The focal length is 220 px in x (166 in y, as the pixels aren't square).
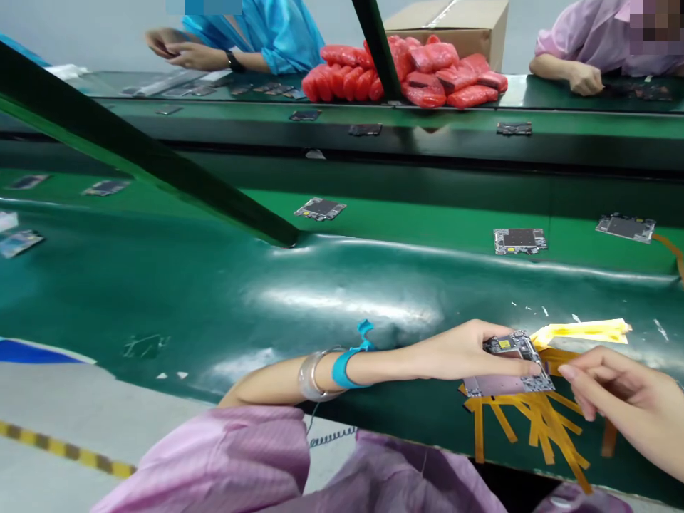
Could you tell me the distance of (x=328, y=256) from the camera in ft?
1.554

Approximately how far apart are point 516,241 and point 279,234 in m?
0.423

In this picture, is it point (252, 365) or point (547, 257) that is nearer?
point (547, 257)

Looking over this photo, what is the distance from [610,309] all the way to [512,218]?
0.261 m

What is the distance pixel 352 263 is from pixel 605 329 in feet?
1.394

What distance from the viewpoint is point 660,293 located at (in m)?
0.158

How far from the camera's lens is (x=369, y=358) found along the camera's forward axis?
239 mm

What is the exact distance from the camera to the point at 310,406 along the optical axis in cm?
34.9

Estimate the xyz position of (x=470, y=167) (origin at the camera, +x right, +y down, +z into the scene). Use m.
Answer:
(0.276, -0.282, 0.455)

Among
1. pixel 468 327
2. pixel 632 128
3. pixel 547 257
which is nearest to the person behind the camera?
pixel 468 327

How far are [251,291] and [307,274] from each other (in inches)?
4.22

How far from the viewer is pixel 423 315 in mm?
328

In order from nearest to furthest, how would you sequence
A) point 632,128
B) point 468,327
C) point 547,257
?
point 468,327 < point 547,257 < point 632,128

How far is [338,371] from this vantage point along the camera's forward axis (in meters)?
0.255

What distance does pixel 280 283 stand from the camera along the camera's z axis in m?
0.500

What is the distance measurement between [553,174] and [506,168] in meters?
0.109

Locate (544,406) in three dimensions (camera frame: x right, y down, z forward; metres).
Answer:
(0.228, 0.251, 0.198)

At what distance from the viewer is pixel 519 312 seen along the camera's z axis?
0.845ft

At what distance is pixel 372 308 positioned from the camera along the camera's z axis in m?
0.381

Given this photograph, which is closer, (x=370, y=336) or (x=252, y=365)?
(x=370, y=336)

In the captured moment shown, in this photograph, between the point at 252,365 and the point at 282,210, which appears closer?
the point at 252,365

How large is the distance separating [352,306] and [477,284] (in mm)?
210

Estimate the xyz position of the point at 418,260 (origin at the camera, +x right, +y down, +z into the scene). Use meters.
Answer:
(0.122, 0.009, 0.381)
